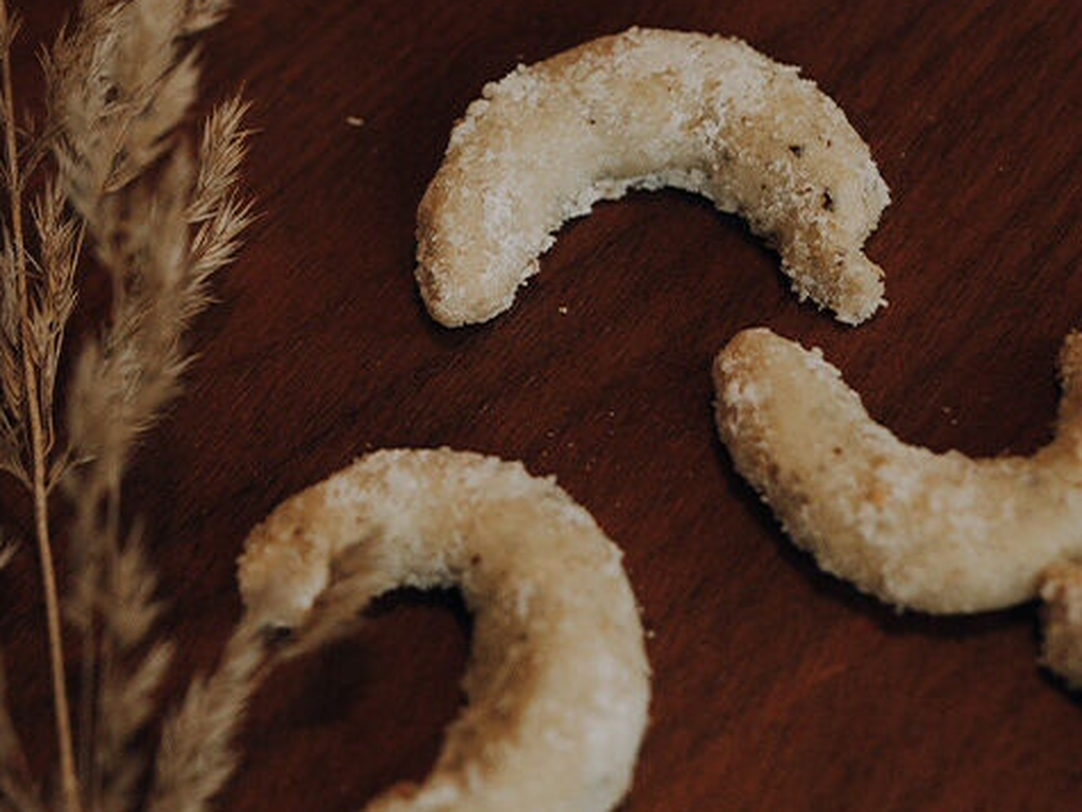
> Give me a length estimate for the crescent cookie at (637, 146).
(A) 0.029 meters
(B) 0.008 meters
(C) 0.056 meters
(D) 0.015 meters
C
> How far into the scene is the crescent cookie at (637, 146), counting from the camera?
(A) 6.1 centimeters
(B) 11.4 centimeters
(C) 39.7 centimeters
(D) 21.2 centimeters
C
